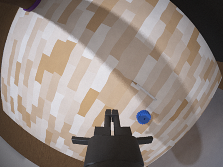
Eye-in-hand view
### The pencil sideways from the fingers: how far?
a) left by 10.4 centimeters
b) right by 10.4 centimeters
b

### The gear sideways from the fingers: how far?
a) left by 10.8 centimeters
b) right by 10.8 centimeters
b

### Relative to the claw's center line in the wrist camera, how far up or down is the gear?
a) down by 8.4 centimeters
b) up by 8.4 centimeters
a

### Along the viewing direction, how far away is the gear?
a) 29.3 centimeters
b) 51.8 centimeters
a

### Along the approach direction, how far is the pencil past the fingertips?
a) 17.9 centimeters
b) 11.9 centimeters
b

